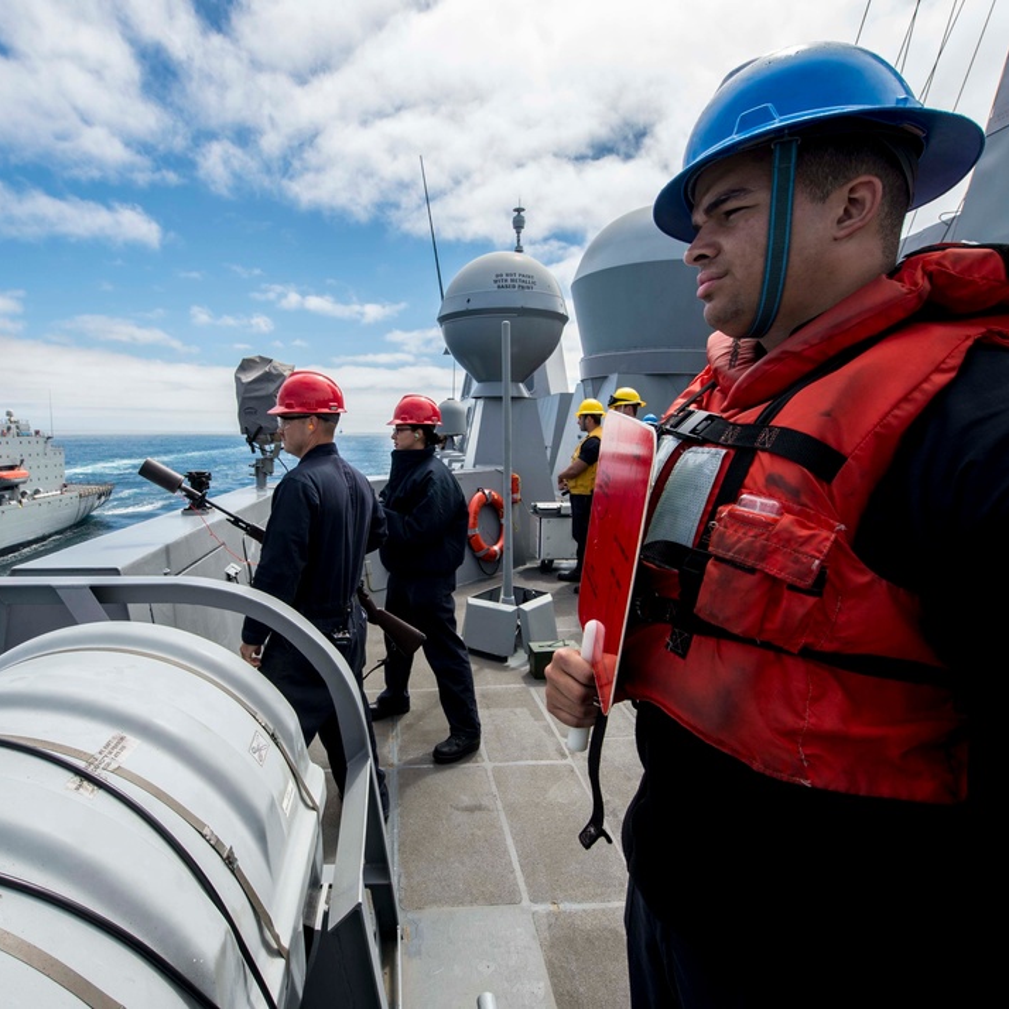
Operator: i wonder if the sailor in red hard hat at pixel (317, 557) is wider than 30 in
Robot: nope
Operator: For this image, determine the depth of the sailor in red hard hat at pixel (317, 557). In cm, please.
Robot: Estimated at 251.3 cm.
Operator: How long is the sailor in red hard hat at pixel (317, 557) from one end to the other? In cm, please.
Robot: It measures roughly 144.9 cm.
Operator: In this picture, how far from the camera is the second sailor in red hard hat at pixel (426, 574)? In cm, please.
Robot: The depth is 332.8 cm.
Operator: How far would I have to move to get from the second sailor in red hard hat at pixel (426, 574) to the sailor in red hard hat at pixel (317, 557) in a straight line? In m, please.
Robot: About 0.911 m apart.
